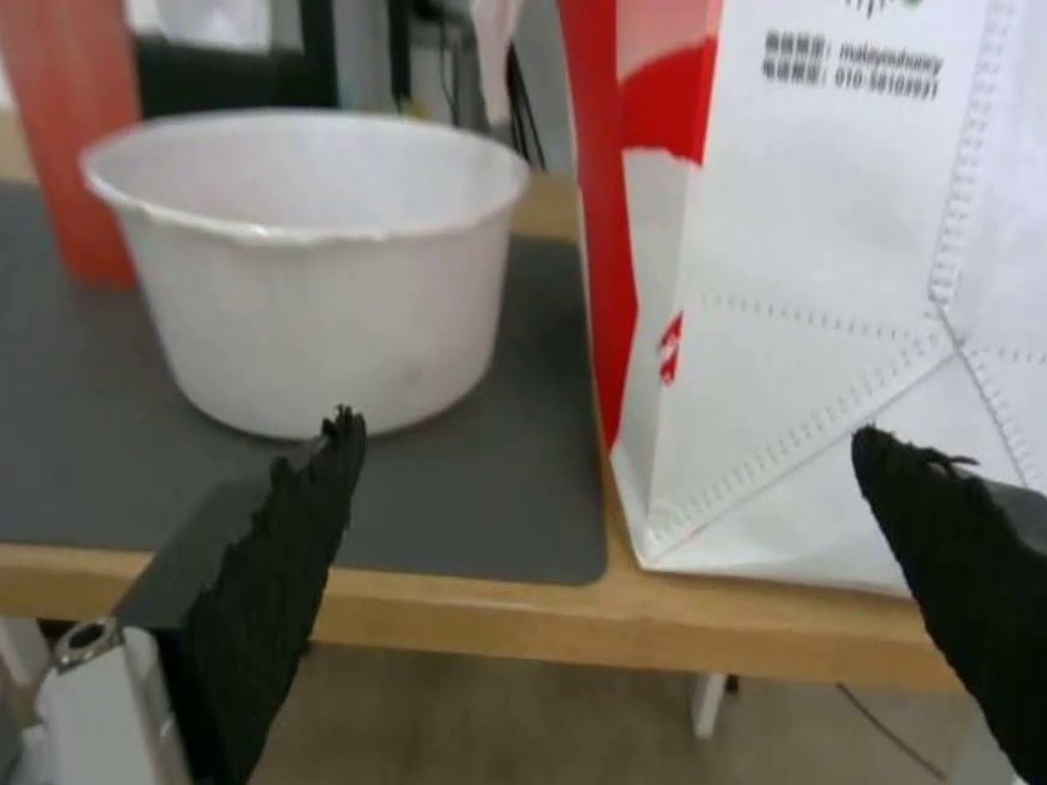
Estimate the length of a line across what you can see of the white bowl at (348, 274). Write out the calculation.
Actual span: about 18.0 cm
Opposite edges: (137, 274), (504, 274)
Apparent span = 504 - 137 = 367 px
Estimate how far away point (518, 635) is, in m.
0.260
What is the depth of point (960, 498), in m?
0.092
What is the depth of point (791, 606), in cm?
26.3
